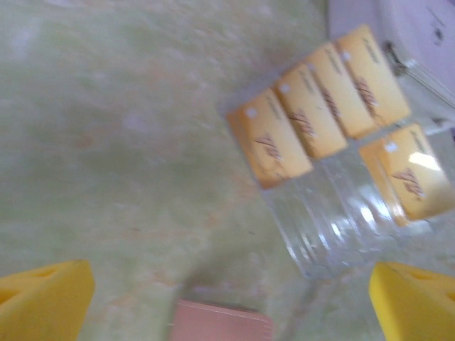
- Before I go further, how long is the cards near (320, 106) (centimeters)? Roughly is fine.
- 9 centimeters
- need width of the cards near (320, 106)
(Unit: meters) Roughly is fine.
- 0.03 meters
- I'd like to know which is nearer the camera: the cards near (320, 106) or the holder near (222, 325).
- The holder
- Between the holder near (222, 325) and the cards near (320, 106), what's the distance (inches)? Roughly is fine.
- 8 inches
